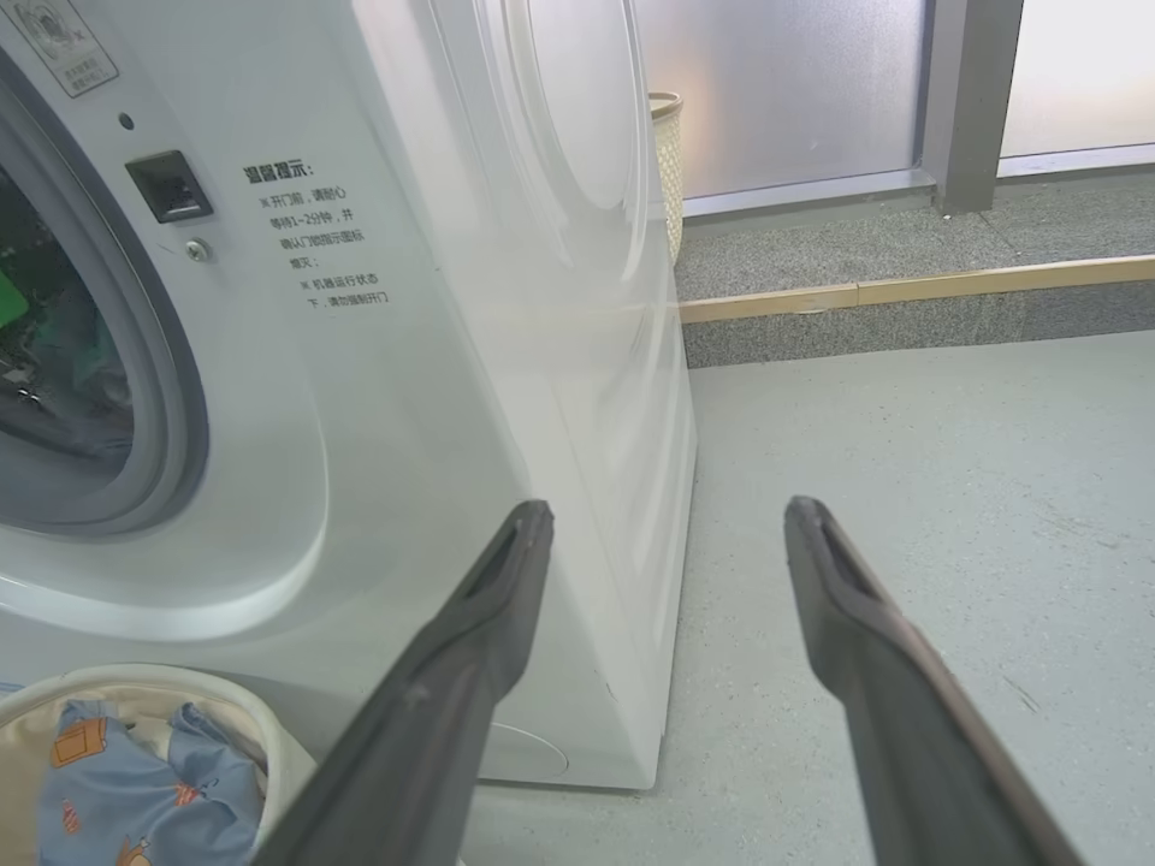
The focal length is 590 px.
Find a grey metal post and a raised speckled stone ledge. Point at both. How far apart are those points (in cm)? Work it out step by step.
Grey metal post: pixel (967, 96), depth: about 88.4 cm
Raised speckled stone ledge: pixel (983, 326), depth: about 86.9 cm
Offset in the image plane: about 35.6 cm
Depth offset = 88.4 - 86.9 = 1.5 cm
Total distance = sqrt(offset in the image plane^2 + depth offset^2) = sqrt(35.6^2 + 1.5^2) = 35.6 cm
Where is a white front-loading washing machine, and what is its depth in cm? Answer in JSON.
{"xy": [480, 362], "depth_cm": 21.2}
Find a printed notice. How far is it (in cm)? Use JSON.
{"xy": [318, 236], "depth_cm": 18.4}
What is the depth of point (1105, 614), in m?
0.52
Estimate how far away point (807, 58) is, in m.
0.97
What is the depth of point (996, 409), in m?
0.77
